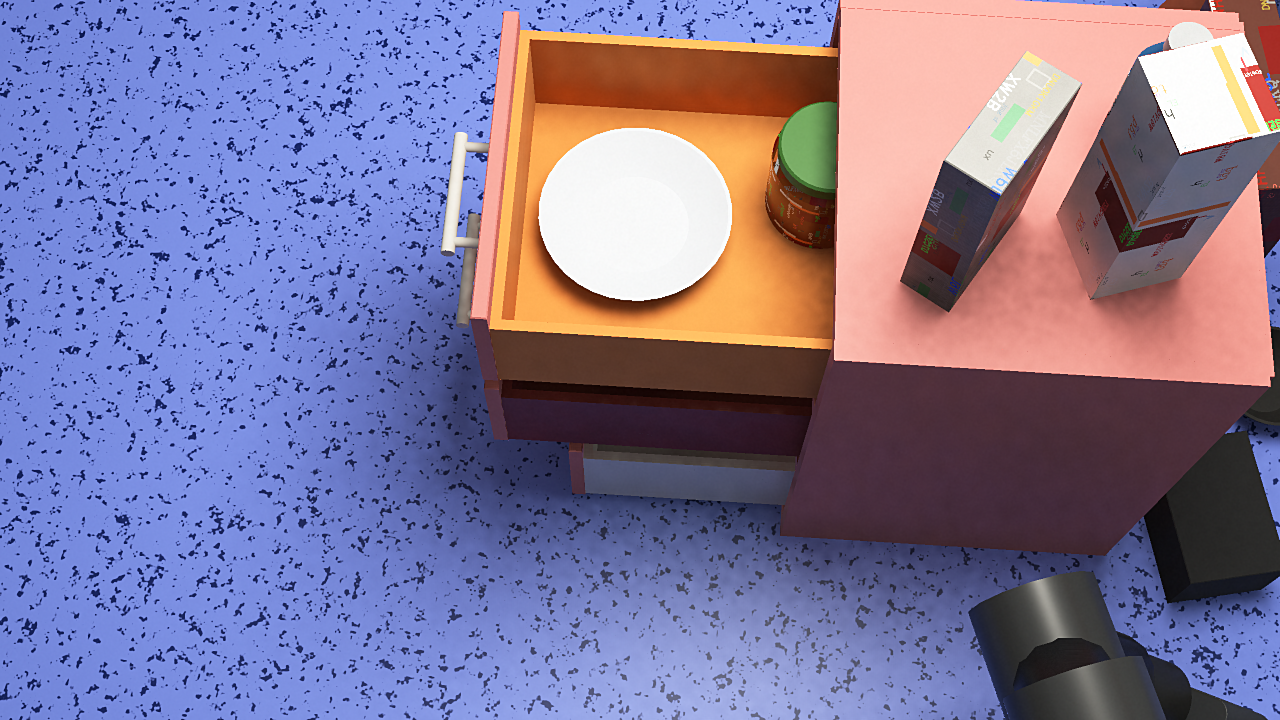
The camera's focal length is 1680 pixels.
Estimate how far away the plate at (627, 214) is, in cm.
133.9
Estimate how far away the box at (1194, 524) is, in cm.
148.9
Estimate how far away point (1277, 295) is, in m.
1.67
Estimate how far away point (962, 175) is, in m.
1.03
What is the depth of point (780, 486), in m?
1.52
